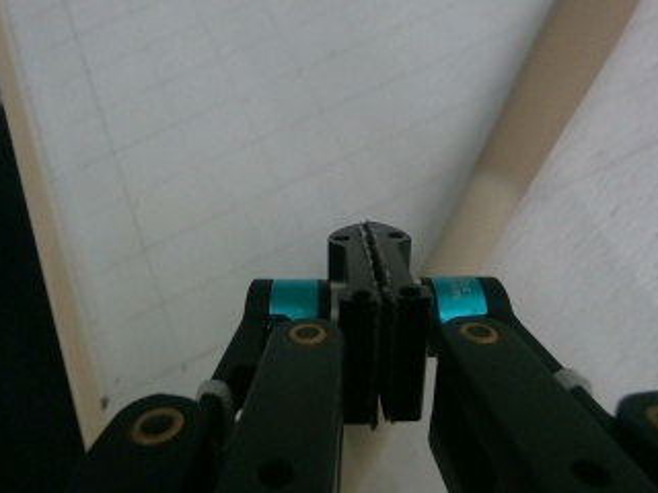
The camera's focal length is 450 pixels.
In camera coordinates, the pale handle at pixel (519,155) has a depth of 14.2 cm.
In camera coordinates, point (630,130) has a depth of 14.2 cm.
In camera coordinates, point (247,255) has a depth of 13.8 cm.
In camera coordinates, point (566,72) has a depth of 15.1 cm.
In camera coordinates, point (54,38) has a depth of 17.4 cm.
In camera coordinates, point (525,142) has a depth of 14.4 cm.
